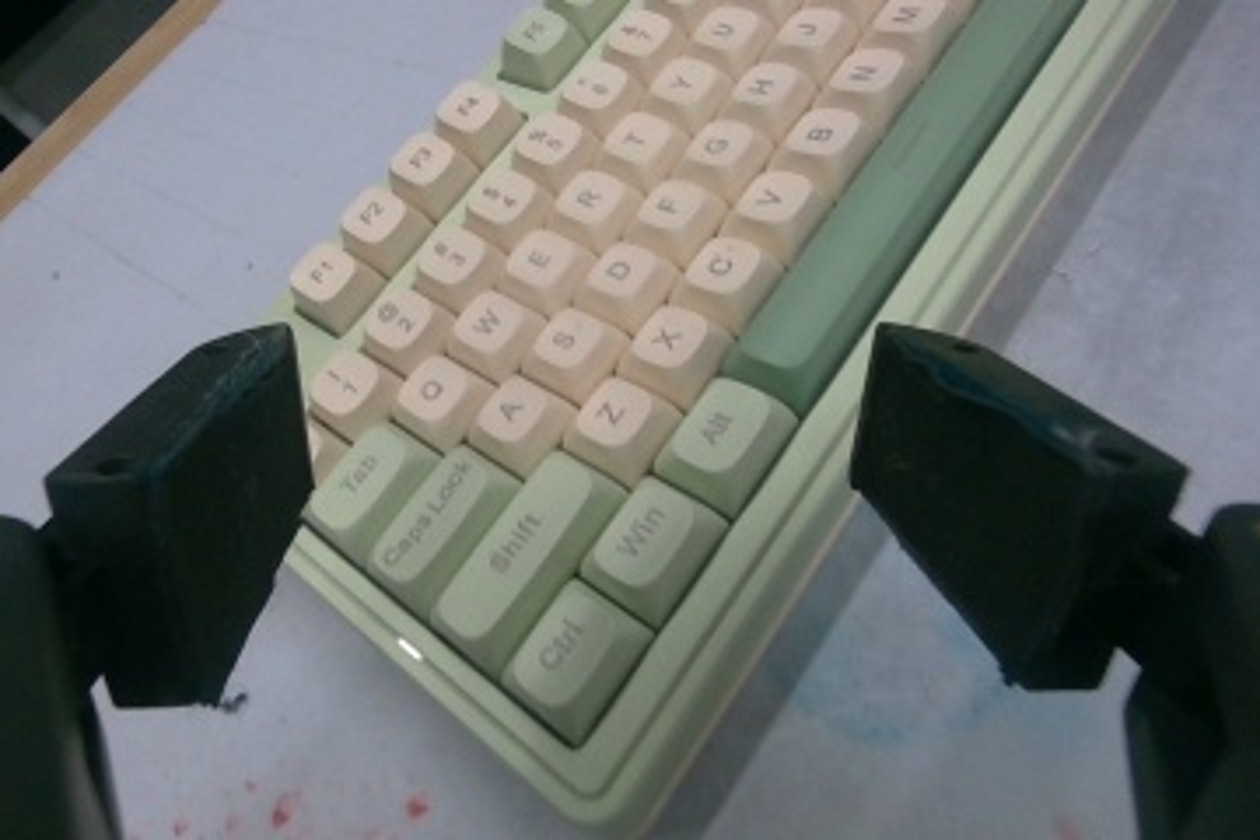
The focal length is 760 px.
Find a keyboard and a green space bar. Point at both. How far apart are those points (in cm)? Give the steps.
Keyboard: pixel (715, 183), depth ≈ 16.4 cm
Green space bar: pixel (803, 334), depth ≈ 13.9 cm
Difference across the image ≈ 3.7 cm
Depth difference = 16.4 - 13.9 = 2.5 cm
Total distance = √(difference across the image² + depth difference²) = √(3.7² + 2.5²) = 4.5 cm
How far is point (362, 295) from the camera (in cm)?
18.2
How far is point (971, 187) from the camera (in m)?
0.15
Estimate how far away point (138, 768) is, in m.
0.18
